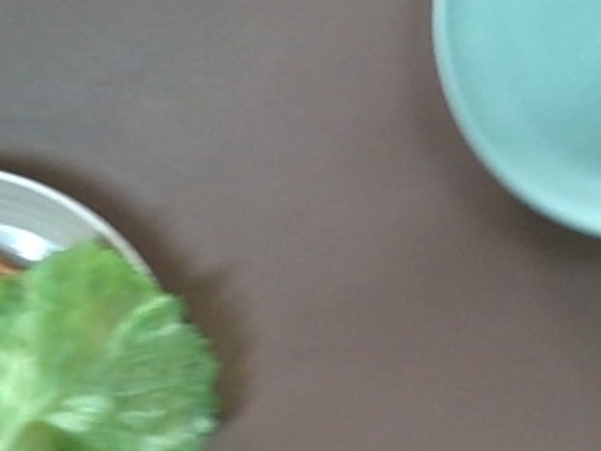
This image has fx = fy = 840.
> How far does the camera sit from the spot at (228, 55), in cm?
Close to 38.8 cm.
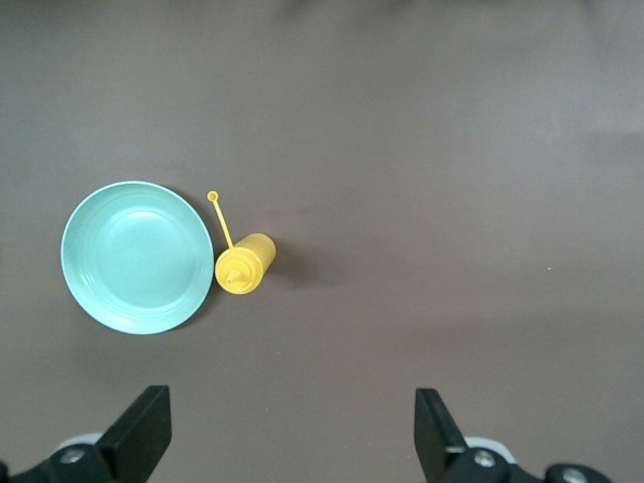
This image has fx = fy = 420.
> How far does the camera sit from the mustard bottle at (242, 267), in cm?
Close to 40.6 cm.
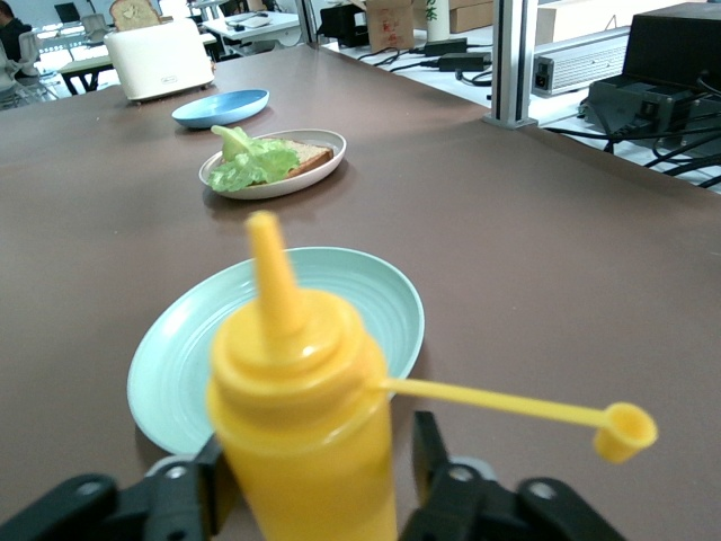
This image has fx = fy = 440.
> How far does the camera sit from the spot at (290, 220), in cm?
Close to 47.9 cm.
